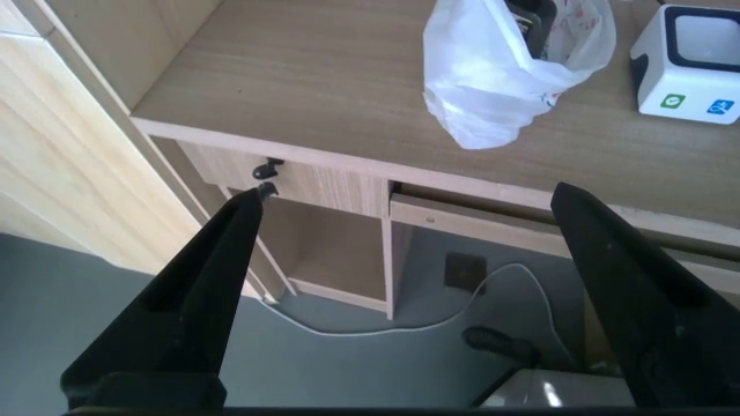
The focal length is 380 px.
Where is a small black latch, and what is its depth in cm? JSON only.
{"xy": [266, 171], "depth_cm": 46.1}
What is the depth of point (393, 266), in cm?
73.7
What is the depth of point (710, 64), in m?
0.377
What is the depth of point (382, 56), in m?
0.491
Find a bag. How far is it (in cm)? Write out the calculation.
Pixel: (491, 87)
Endpoints: (424, 74), (590, 74)
Size in pixels = 590 − 424 = 166 px
Real size ≈ 15.0 cm
Distance from the camera = focal length × real size ÷ size in pixels = 380 × 15.0 ÷ 166 = 34.3 cm
